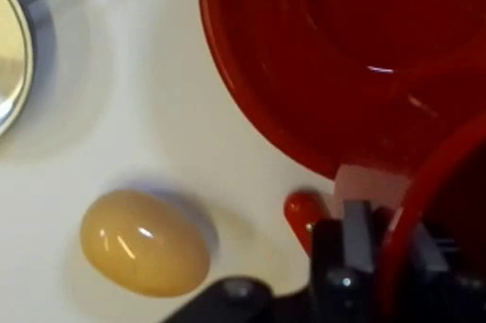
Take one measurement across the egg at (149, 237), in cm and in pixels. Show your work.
Real size ≈ 4.3 cm
Edge pixels: (124, 287), (167, 202)
Size in pixels = √((167 - 124)² + (287 - 202)²) = 95 px
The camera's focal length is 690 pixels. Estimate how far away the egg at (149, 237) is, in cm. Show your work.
Distance = focal length · real size / size in pixels = 690 · 4.3 / 95 = 31.2 cm
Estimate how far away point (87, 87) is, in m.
0.328
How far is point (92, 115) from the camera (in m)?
0.333
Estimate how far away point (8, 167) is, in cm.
34.6
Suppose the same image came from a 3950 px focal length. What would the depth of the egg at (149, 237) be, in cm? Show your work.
Distance = focal length · real size / size in pixels = 3950 · 4.3 / 95 = 178.8 cm
